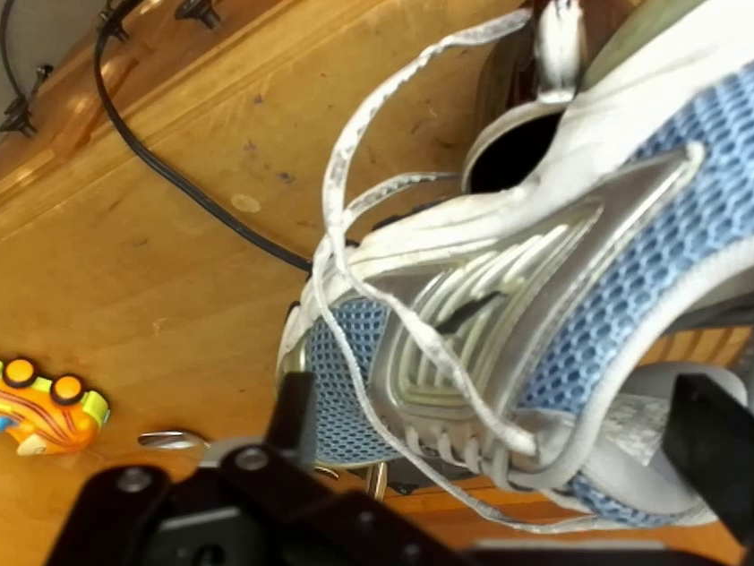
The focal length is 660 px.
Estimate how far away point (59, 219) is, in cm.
43.0
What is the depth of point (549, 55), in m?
0.191
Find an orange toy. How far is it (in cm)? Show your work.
Pixel: (30, 410)
Endpoints: (18, 453), (46, 376)
Size in the image = √((46 - 18)² + (453 - 376)²) = 82 px
Real size ≈ 7.6 cm
Distance = focal length × real size / size in the image = 660 × 7.6 / 82 = 61.2 cm
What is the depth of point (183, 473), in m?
0.747
